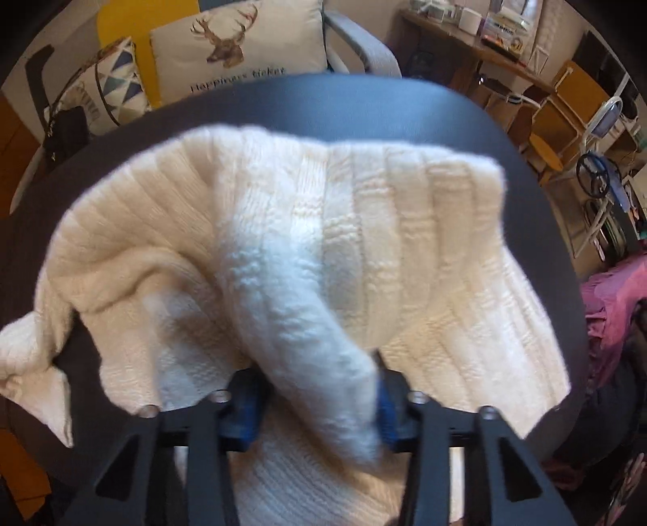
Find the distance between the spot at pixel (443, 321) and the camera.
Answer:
13.8 centimetres
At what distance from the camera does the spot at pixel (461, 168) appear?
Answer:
9.2 centimetres
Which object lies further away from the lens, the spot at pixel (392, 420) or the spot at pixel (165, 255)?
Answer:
the spot at pixel (165, 255)
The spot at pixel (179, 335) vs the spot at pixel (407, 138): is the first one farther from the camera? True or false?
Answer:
false
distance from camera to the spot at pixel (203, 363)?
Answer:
12.1 centimetres
